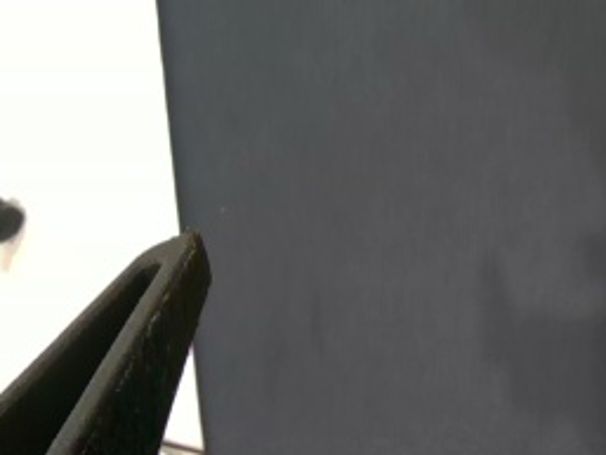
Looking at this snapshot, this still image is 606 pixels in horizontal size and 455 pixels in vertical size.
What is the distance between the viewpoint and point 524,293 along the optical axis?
0.371 metres

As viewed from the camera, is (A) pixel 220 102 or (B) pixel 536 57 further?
(A) pixel 220 102

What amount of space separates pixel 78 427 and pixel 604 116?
0.321 meters

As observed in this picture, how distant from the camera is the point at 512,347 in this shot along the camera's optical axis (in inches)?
14.77

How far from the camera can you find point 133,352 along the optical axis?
0.098 metres

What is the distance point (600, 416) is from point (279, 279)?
18.5 centimetres

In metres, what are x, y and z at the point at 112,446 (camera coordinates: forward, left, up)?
(0.092, 0.022, -0.025)

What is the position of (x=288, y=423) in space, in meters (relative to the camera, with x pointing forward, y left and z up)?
(0.430, 0.007, -0.110)

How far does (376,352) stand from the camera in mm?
406

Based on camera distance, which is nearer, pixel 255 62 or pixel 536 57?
pixel 536 57

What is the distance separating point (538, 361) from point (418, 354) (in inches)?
2.50

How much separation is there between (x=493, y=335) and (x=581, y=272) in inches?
2.17

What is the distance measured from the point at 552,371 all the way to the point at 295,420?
0.147 meters

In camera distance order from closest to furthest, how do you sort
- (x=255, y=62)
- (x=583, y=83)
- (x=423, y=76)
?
(x=583, y=83), (x=423, y=76), (x=255, y=62)

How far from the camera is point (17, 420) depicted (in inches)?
3.52

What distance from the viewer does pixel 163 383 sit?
108 mm

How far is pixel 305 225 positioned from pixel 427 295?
77 mm

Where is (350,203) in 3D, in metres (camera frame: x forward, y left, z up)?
(0.408, -0.026, 0.012)

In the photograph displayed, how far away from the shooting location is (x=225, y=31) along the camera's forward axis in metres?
0.432

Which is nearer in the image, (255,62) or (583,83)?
(583,83)

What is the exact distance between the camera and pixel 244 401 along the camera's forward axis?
442mm

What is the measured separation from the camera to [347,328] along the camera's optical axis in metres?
0.412

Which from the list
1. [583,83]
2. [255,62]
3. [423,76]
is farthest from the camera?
[255,62]
